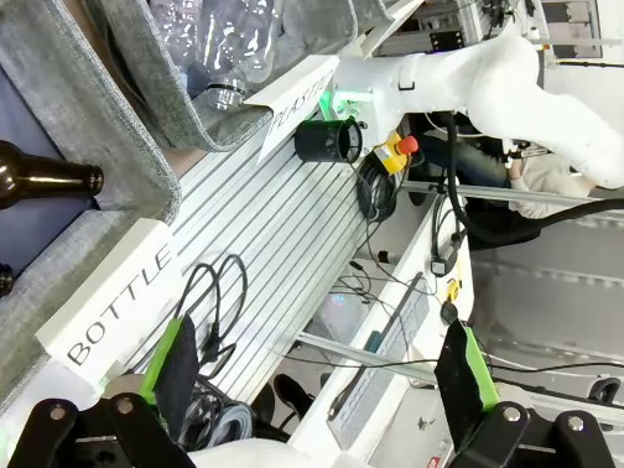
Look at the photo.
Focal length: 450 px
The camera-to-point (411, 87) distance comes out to 0.793 m.
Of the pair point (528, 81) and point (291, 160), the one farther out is point (291, 160).
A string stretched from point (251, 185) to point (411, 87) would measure 0.347 m.
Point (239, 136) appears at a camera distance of 0.411 m.
